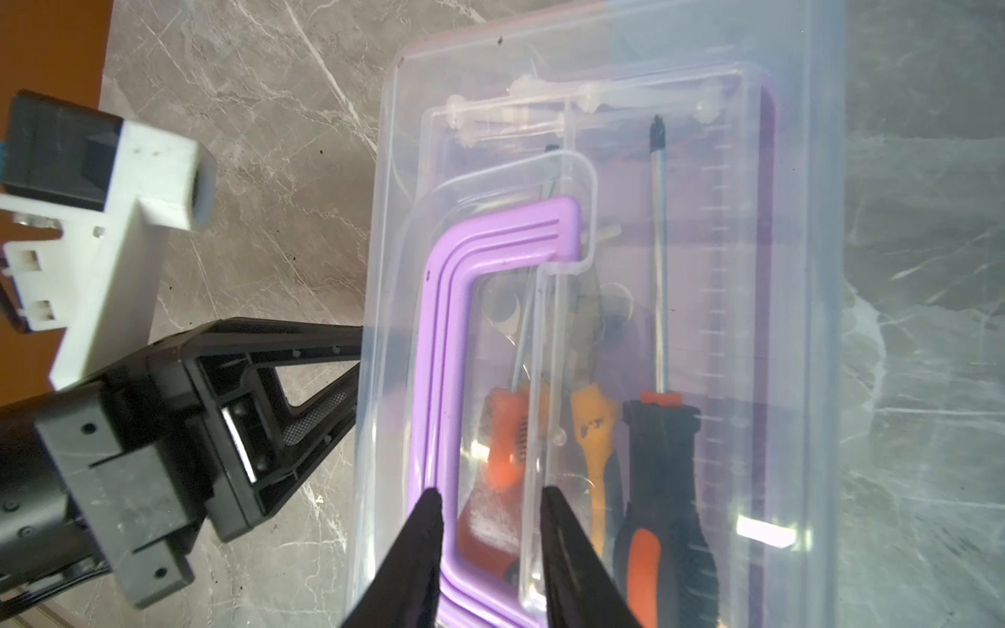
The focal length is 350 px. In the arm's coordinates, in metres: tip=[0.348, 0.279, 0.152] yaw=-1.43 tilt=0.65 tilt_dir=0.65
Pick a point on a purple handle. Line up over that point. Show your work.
Purple handle: at (525, 236)
Going straight down, the gripper lands at: (563, 408)
Gap right in the picture ≈ 0.007 m, after correcting for the viewing angle (in raw pixels, the point is left of the landing spot)
Gap up in the picture ≈ 0.072 m
Picture right, in the arm's axes = (cos(yaw), sin(yaw)) = (cos(-1.43), sin(-1.43)) = (0.140, -0.990)
Picture up, in the arm's axes = (-sin(yaw), cos(yaw)) = (0.990, 0.140)
Move = gap right × picture right + gap up × picture up = 0.007 × (0.140, -0.990) + 0.072 × (0.990, 0.140) = (0.072, 0.003) m
New position = tip + move = (0.348, 0.279) + (0.072, 0.003) = (0.420, 0.282) m
Length of the move = √(0.072² + 0.003²) = 0.072 m
Lined up to begin with (within 0.02 m)? 0.072 ≥ 0.02, so no
